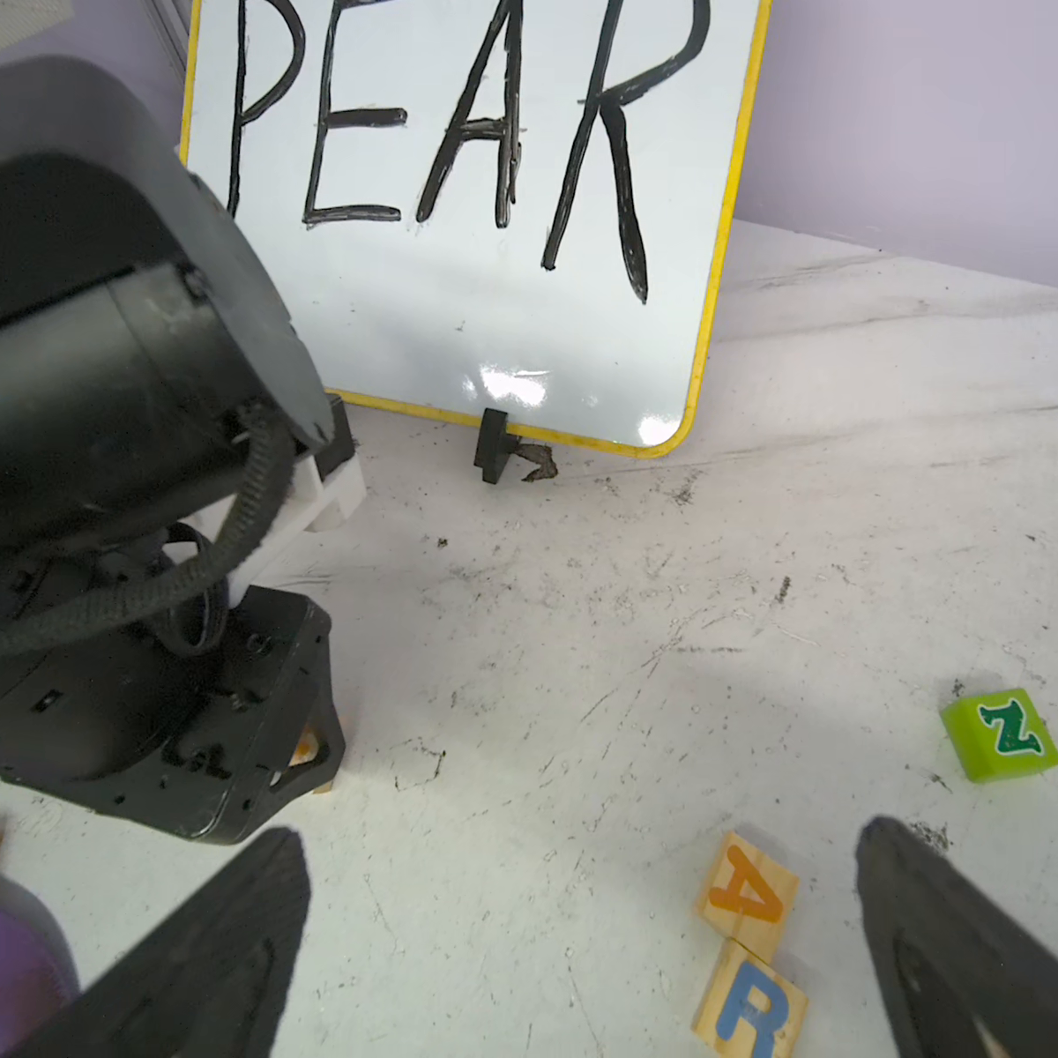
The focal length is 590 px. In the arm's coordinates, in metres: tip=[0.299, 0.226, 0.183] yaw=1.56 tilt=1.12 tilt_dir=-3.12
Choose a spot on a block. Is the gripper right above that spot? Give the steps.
Block: at (750, 1019)
Going straight down, the gripper lands at: (601, 943)
Error right in the image ~ 0.050 m
Error up in the image ~ -0.020 m
Image right, in the arm's axes = (cos(yaw), sin(yaw)) = (cos(1.56), sin(1.56)) = (0.011, 1.000)
Image up, in the arm's axes = (-sin(yaw), cos(yaw)) = (-1.000, 0.011)
Move = error right * image right + error up * image up = 0.050 * (0.011, 1.000) + (-0.020) * (-1.000, 0.011) = (0.021, 0.050) m
Target = tip + move = (0.299, 0.226) + (0.021, 0.050) = (0.320, 0.276) m
Distance to move = sqrt(0.021**2 + 0.050**2) = 0.054 m
Lined up (within 0.02 m)? 0.054 >= 0.02, so no
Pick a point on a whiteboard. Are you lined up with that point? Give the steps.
Whiteboard: at (468, 299)
Going straight down, the gripper lands at: (601, 943)
Error right in the image ~ -0.068 m
Error up in the image ~ 0.276 m
Image right, in the arm's axes = (cos(yaw), sin(yaw)) = (cos(1.56), sin(1.56)) = (0.011, 1.000)
Image up, in the arm's axes = (-sin(yaw), cos(yaw)) = (-1.000, 0.011)
Move = error right * image right + error up * image up = -0.068 * (0.011, 1.000) + 0.276 * (-1.000, 0.011) = (-0.277, -0.065) m
Target = tip + move = (0.299, 0.226) + (-0.277, -0.065) = (0.022, 0.161) m
Distance to move = sqrt((-0.277)**2 + (-0.065)**2) = 0.285 m
Lined up (within 0.02 m)? 0.285 >= 0.02, so no
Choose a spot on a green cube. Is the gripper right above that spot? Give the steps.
Green cube: at (997, 729)
Going straight down, the gripper lands at: (601, 943)
Error right in the image ~ 0.163 m
Error up in the image ~ 0.068 m
Image right, in the arm's axes = (cos(yaw), sin(yaw)) = (cos(1.56), sin(1.56)) = (0.011, 1.000)
Image up, in the arm's axes = (-sin(yaw), cos(yaw)) = (-1.000, 0.011)
Move = error right * image right + error up * image up = 0.163 * (0.011, 1.000) + 0.068 * (-1.000, 0.011) = (-0.066, 0.164) m
Target = tip + move = (0.299, 0.226) + (-0.066, 0.164) = (0.233, 0.390) m
Distance to move = sqrt((-0.066)**2 + 0.164**2) = 0.177 m
Lined up (within 0.02 m)? 0.177 >= 0.02, so no
